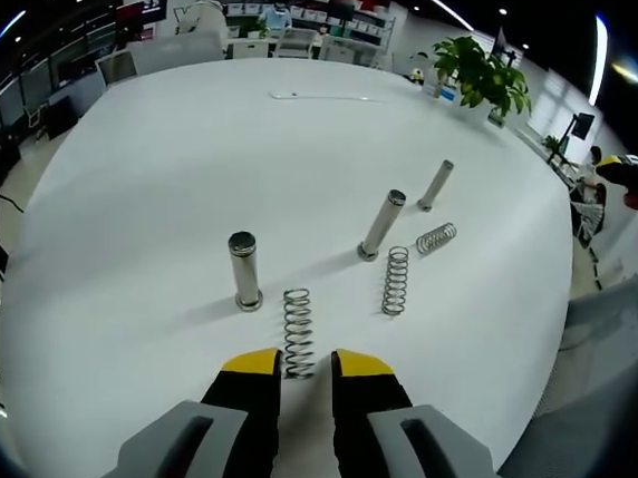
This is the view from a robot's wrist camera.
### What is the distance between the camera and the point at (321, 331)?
13.5 cm

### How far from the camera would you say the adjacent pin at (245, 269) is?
10.1 cm

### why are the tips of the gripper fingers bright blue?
they're actually yellow, not blue.

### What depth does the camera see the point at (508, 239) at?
24.0 cm

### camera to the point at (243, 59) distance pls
70.2 cm

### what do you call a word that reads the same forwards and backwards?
it's called a palindrome, like 'level'.

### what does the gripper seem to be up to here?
picking up a metal spring

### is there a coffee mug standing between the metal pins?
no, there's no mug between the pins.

